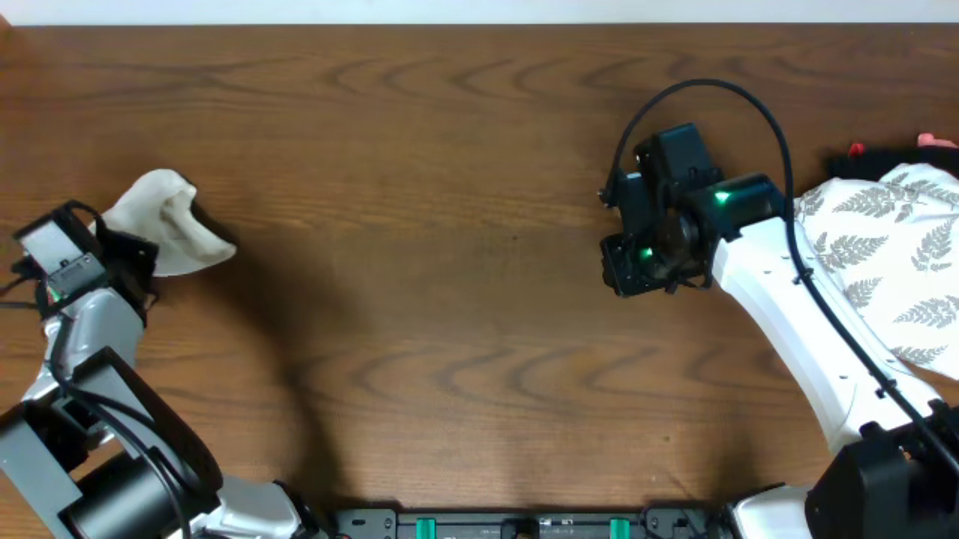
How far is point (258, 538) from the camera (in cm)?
61.7
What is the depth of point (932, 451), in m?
0.46
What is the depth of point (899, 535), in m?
0.43
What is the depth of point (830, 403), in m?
0.45
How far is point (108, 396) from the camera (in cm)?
44.9
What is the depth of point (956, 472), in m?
0.44
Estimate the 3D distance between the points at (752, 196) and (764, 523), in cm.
30.5
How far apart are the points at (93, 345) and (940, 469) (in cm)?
60.6
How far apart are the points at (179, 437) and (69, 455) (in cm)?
8.0
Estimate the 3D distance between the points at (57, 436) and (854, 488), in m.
0.52
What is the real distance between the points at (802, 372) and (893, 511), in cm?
10.4
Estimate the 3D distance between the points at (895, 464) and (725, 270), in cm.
18.4
